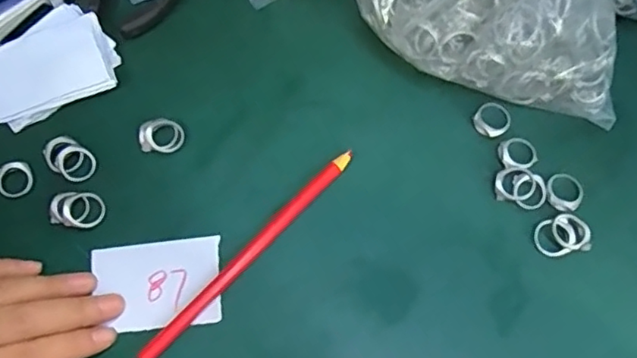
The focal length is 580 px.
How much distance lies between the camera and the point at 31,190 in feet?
1.179

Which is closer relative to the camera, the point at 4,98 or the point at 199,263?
the point at 199,263

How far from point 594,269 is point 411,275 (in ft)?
0.352

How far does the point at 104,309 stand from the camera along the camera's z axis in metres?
0.327

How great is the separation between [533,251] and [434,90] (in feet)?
0.391

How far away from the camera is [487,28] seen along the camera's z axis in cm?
32.7

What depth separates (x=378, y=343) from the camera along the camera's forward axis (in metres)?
0.328

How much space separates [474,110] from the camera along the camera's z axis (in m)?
0.371

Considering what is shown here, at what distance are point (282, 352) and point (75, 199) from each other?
157 millimetres

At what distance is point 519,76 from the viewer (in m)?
0.345

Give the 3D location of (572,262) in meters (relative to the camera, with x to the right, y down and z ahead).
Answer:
(0.151, 0.050, 0.340)

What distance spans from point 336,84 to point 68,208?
18.4cm

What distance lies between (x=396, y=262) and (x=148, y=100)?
0.191 metres

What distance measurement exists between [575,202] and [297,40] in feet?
0.677

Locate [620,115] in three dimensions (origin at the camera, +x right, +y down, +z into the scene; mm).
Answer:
(196, -41, 372)

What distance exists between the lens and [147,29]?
393 millimetres

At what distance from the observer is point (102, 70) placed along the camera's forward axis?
1.222 feet

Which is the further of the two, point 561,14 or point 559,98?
point 559,98

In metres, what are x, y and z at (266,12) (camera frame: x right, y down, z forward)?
(-0.036, -0.116, 0.400)

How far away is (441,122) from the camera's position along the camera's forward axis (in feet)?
1.215
